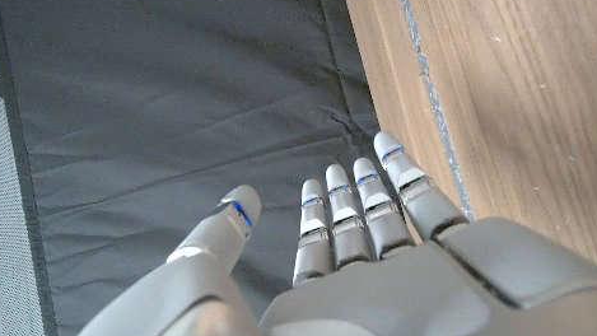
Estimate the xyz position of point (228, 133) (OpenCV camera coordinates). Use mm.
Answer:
(-145, -65, 621)

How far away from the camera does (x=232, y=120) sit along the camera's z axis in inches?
24.49

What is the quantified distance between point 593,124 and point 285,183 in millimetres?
495

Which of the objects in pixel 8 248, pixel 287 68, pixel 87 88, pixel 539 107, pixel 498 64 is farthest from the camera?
pixel 8 248

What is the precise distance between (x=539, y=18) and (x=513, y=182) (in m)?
0.087

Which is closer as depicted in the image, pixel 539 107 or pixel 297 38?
pixel 539 107

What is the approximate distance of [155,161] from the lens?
2.141ft

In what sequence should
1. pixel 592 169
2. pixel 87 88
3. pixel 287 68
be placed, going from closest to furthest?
pixel 592 169
pixel 287 68
pixel 87 88

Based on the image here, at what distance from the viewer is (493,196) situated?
19.7 cm

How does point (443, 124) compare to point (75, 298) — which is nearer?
point (443, 124)

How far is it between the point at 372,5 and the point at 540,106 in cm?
32.7

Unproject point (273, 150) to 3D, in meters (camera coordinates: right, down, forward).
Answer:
(-0.050, -0.030, 0.595)

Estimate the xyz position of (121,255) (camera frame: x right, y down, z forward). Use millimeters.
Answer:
(-392, 181, 651)

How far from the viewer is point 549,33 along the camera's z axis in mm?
127

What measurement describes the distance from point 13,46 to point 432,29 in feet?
3.144

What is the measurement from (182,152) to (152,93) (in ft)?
0.468

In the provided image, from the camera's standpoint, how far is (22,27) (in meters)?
0.764

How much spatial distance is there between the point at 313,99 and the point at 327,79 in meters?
0.047

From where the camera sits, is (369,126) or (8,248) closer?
(369,126)

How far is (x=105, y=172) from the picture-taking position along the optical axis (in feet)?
2.227

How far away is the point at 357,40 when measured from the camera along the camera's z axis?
564 mm

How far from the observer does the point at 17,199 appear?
118.1 cm

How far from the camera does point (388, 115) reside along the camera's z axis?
450 millimetres
